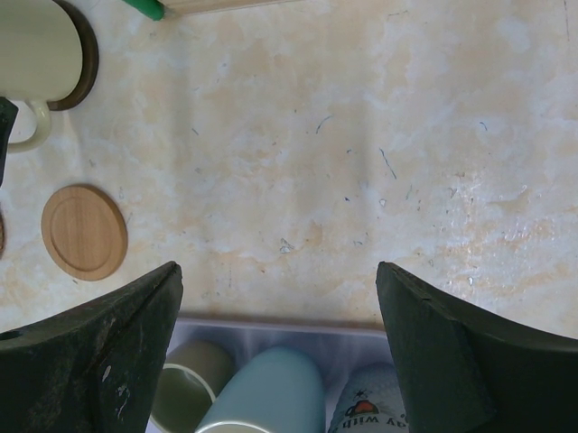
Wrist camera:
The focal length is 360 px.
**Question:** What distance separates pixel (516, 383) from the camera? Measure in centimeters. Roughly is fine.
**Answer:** 6 cm

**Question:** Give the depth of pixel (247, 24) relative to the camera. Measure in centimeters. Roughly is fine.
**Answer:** 26 cm

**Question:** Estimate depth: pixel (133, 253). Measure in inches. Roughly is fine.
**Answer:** 13 in

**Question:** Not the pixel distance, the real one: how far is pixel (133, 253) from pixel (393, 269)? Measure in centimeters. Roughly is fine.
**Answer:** 26 cm

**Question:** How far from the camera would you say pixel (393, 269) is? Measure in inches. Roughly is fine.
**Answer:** 5 in

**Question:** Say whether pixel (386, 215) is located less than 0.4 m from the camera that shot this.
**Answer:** yep

